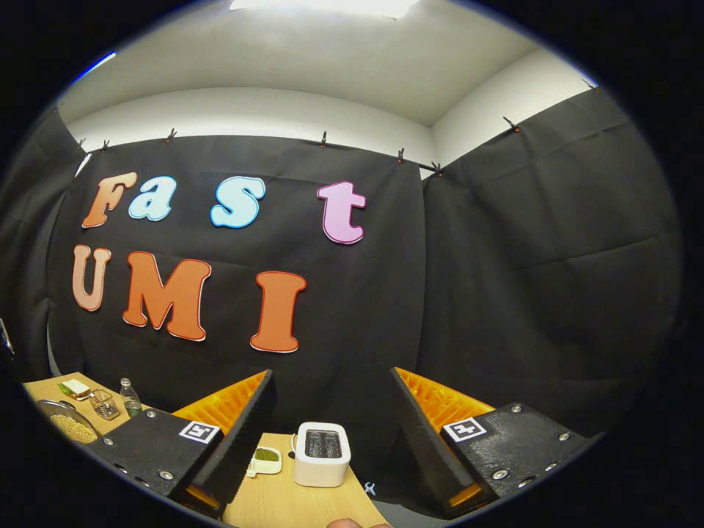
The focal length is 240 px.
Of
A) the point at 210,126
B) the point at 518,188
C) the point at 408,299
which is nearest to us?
the point at 518,188

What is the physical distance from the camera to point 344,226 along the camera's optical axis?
804 mm

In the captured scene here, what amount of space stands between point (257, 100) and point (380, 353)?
2.25 m

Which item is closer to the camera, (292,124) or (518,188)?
(518,188)

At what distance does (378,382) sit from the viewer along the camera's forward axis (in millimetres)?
724

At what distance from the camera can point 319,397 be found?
0.66m

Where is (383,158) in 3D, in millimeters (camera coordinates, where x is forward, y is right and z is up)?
(903, 144, 506)

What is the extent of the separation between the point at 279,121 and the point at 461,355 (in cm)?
205.6

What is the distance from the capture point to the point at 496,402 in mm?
472

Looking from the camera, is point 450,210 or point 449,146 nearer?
point 450,210

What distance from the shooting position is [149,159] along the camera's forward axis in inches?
26.48

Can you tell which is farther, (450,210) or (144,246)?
(450,210)

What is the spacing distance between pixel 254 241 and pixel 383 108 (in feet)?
6.79

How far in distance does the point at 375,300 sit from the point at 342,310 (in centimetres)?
11.9

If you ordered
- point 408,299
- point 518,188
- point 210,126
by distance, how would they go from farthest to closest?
point 210,126 → point 408,299 → point 518,188

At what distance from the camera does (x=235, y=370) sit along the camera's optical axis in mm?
629

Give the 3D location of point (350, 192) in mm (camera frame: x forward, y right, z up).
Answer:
(824, -3, 297)

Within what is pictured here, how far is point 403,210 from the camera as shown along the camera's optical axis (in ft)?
2.91

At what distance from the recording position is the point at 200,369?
1.952ft

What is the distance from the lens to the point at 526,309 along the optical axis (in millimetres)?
499

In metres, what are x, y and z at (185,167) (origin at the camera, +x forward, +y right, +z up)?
(0.700, -0.663, 0.457)

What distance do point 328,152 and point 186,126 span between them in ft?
4.88

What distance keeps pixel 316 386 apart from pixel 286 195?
0.74 metres
